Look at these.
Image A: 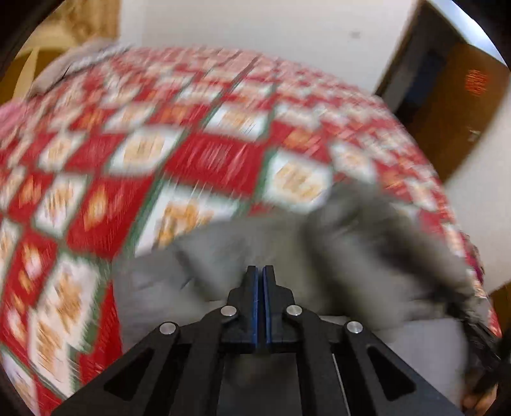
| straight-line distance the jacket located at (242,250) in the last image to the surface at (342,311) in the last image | 8.3 centimeters |
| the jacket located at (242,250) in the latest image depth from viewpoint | 13.7 centimeters |
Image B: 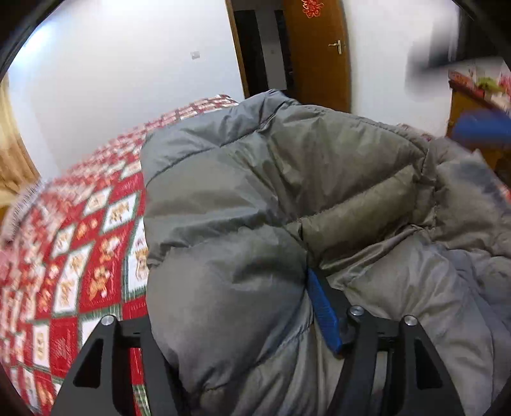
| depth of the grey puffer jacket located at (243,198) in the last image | 9.8 centimeters |
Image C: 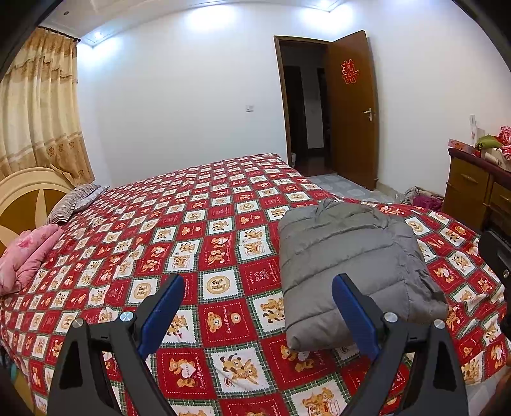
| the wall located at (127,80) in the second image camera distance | 122.1 centimeters |
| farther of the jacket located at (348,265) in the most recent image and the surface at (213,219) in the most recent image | The surface at (213,219) in the most recent image |
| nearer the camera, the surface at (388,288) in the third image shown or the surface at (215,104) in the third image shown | The surface at (388,288) in the third image shown |
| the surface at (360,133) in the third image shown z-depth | 198.3 centimeters |
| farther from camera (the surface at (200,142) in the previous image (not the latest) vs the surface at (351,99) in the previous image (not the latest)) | The surface at (351,99) in the previous image (not the latest) |
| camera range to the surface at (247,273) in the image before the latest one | 7.9 centimeters |
